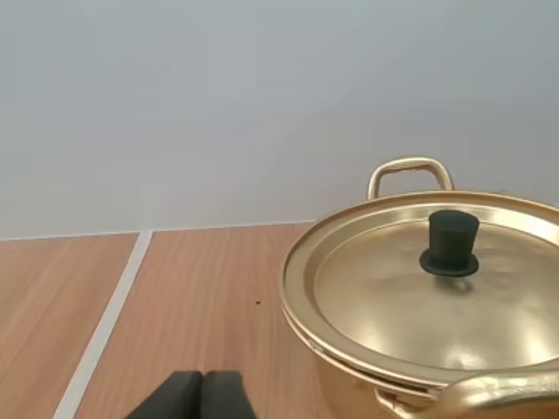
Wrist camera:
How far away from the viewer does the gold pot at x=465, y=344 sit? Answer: 23.2 centimeters from the camera.
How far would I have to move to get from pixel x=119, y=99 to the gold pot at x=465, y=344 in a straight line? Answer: That's roughly 33.5 centimeters.
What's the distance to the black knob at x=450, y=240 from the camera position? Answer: I'd say 26.4 centimeters.
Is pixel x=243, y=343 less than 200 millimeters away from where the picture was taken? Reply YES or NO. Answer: NO
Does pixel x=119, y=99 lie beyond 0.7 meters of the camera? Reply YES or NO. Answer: NO
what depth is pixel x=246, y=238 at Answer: 48.4 centimeters, roughly.
